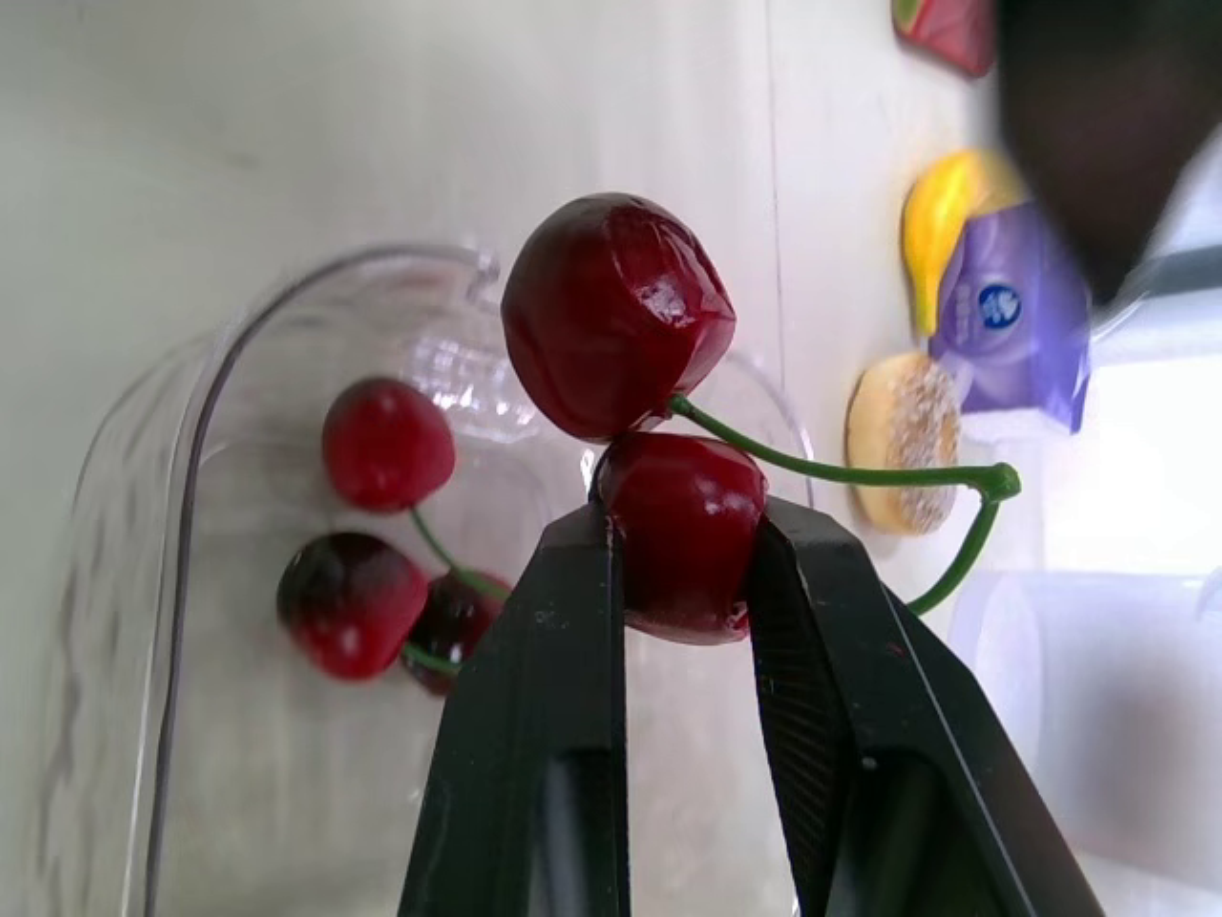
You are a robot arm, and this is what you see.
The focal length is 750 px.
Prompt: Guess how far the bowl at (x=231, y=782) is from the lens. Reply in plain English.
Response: 16.0 cm from the camera.

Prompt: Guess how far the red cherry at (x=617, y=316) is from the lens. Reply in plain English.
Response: 8.9 cm from the camera.

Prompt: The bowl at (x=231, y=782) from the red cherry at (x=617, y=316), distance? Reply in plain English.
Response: roughly 14.0 cm

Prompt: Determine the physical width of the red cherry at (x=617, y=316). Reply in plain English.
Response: I'd estimate 3.0 cm.

